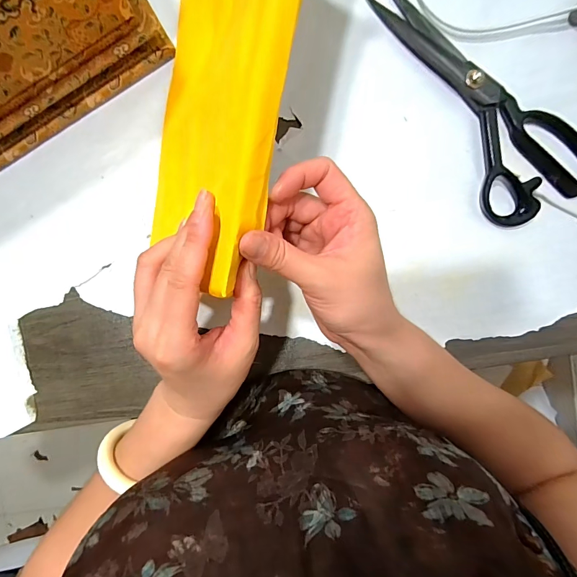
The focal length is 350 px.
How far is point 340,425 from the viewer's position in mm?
238

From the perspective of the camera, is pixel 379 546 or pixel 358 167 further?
pixel 358 167

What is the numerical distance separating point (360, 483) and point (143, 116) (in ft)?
1.134

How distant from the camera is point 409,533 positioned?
17.0cm

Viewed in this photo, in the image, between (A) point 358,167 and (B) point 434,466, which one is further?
(A) point 358,167

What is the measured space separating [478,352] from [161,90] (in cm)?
120.5

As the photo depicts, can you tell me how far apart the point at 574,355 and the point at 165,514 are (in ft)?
3.582

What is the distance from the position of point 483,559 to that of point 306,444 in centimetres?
10.5

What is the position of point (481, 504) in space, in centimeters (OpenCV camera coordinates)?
(9.7, 11.0, 17.7)

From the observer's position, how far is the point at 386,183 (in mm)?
330

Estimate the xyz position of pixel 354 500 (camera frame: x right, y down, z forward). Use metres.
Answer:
(0.035, 0.115, 0.186)

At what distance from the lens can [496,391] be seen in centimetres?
28.7

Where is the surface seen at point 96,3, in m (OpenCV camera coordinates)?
(-0.140, -0.205, 0.256)

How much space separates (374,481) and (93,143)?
358mm

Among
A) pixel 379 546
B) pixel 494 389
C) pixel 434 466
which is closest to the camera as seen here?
pixel 379 546

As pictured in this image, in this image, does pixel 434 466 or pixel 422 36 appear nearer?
pixel 434 466

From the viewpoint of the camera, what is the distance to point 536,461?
27.7cm

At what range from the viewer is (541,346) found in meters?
1.016

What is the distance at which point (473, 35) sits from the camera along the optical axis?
319 mm

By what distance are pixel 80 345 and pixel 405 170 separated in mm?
349

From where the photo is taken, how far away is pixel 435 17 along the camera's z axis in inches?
12.60

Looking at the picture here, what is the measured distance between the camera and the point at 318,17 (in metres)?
0.317

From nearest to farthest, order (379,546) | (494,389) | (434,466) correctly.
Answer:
(379,546)
(434,466)
(494,389)
